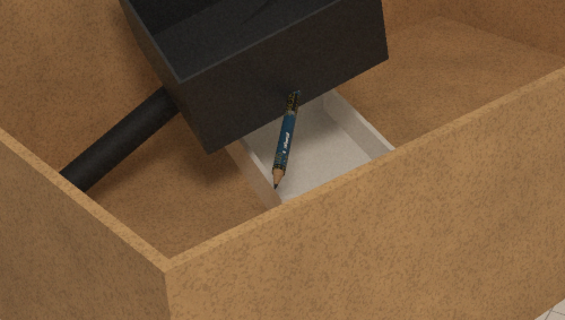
1. Which is closer to the camera if you compare the pen near (285,137) and the spot at (358,115)? Answer in a sentence.
Checking the pen near (285,137) against the spot at (358,115), the one with less depth is the pen near (285,137).
2. Which is closer to the camera if you compare the spot at (20,87) and the spot at (350,204)? Answer in a sentence.
Checking the spot at (20,87) against the spot at (350,204), the one with less depth is the spot at (350,204).
3. Which is closer to the camera if you compare the spot at (550,200) and the spot at (367,44)? Answer in a sentence.
Checking the spot at (550,200) against the spot at (367,44), the one with less depth is the spot at (550,200).
4. Which is closer to the camera if you compare the spot at (136,101) and the spot at (536,282)? Answer in a sentence.
Checking the spot at (136,101) against the spot at (536,282), the one with less depth is the spot at (536,282).
